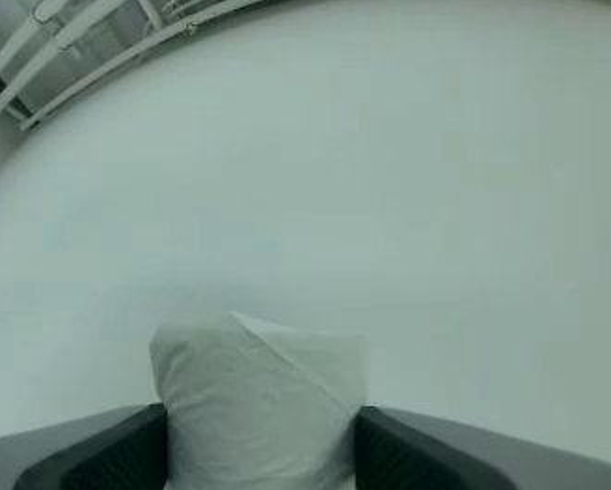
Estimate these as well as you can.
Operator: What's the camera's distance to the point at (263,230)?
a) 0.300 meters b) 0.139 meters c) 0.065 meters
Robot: a)
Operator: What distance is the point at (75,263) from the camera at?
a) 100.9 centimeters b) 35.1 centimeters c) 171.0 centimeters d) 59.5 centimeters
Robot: b)
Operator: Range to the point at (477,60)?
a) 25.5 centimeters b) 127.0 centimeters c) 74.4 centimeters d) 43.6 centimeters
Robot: d)
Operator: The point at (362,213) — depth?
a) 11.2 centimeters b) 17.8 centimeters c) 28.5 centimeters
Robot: c)
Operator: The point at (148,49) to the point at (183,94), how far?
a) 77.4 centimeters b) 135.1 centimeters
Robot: a)
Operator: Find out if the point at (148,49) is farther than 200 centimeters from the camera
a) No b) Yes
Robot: a)
